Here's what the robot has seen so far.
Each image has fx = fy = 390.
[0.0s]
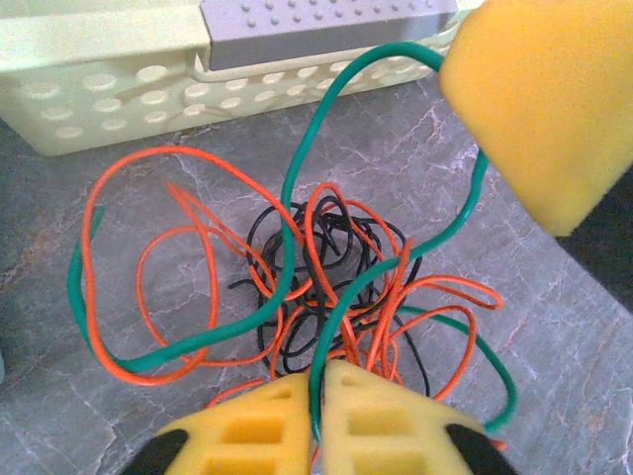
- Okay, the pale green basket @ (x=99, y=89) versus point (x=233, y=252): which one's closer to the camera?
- The pale green basket @ (x=99, y=89).
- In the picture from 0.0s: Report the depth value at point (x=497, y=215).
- 217 millimeters.
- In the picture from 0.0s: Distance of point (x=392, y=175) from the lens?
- 200 millimeters.
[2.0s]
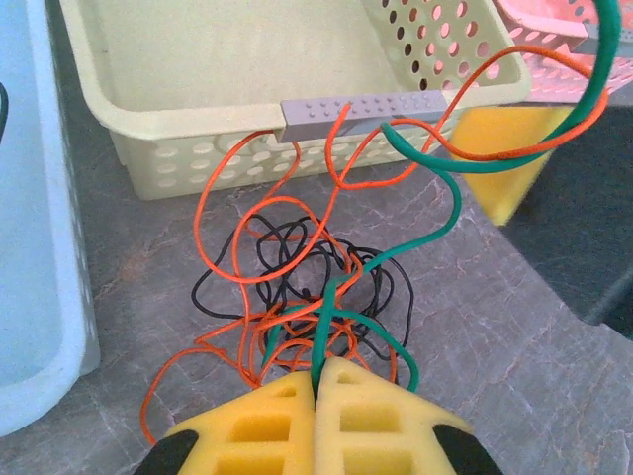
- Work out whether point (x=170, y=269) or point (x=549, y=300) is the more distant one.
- Point (x=549, y=300).
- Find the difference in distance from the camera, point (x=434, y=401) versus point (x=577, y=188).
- 117 millimeters.
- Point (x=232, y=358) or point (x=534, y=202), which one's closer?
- Point (x=534, y=202).
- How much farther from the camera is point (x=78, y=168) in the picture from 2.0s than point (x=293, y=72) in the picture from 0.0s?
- 49 millimeters.
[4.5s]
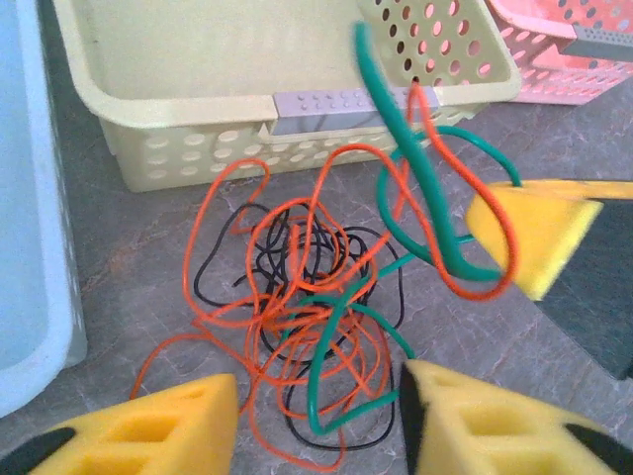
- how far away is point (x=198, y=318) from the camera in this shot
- 190 millimeters.
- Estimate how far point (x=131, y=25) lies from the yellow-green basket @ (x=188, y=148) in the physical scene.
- 117 millimeters.
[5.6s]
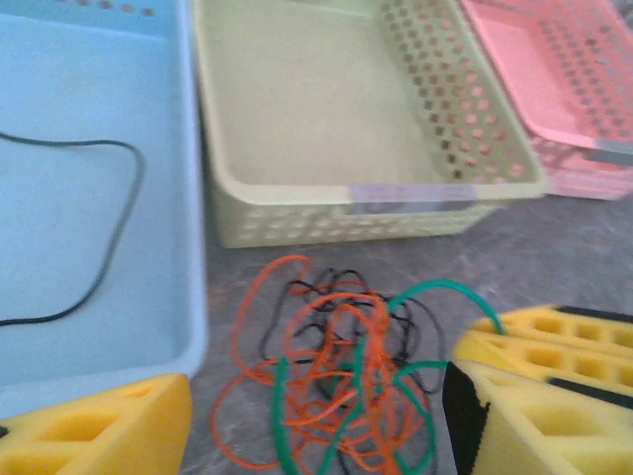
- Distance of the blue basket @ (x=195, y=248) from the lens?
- 155 millimeters.
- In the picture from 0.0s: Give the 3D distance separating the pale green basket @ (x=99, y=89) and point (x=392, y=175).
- 135 millimeters.
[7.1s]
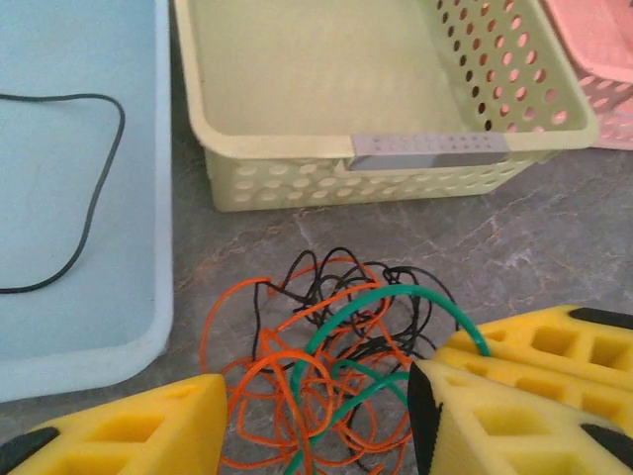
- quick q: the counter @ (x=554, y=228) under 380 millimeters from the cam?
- Yes.
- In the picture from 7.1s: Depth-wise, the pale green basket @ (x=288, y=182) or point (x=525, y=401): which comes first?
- Point (x=525, y=401).
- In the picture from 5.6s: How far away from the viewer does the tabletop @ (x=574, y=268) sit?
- 338 millimeters.
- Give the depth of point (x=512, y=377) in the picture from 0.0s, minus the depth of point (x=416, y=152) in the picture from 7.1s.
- 32 millimeters.
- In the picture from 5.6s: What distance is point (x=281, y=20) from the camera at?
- 366 millimeters.
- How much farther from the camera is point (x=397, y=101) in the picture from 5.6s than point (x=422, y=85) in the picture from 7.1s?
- 63 millimeters.
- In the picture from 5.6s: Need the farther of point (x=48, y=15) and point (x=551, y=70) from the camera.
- Point (x=551, y=70).
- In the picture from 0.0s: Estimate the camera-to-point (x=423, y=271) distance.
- 196 millimeters.
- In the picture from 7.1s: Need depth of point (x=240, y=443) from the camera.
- 186 millimeters.
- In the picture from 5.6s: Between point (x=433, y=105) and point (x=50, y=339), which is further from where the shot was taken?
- Point (x=433, y=105).
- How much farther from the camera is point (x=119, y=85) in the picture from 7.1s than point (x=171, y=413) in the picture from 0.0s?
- 91 millimeters.
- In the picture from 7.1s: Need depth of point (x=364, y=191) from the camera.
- 228 millimeters.
